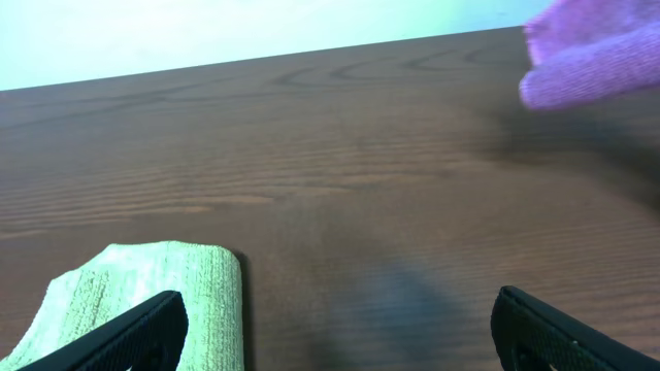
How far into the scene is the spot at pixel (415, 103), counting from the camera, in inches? Maybe 17.0 in.
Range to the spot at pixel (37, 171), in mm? Estimated at 391 mm.
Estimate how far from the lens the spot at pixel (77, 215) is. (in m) The camera is 0.330 m from the spot at pixel (77, 215).
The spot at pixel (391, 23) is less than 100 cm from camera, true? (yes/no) Yes
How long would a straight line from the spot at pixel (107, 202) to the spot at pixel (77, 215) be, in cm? About 2.8 cm apart.
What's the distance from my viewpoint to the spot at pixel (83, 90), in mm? Close to 548 mm.
